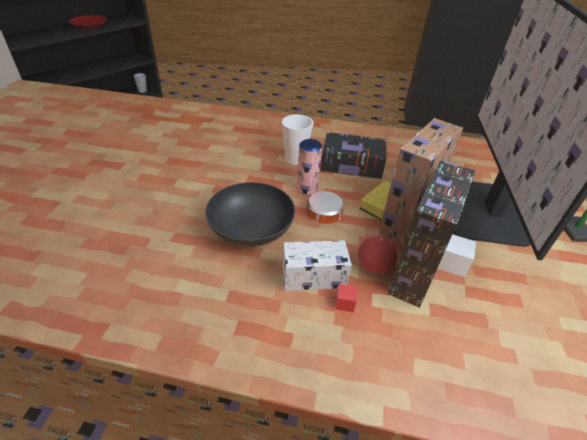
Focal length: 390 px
[request] Find the depth of the block @ column 347, row 298. Give it in centimetres.
[reply] 70.3
[request] what depth is the can @ column 308, row 166 at
Give it in centimetres.
[reply] 90.9
[request] Of the point at column 518, row 186 and the point at column 419, row 263, which lies nearer to the camera?
[reply] point at column 419, row 263
[request] I need to know which is nearer the camera, the box @ column 354, row 155 or the point at column 405, row 206.
[reply] point at column 405, row 206
[request] How far away from the viewer does the point at column 415, row 372 sit? Give it in centimetres.
[reply] 64.2
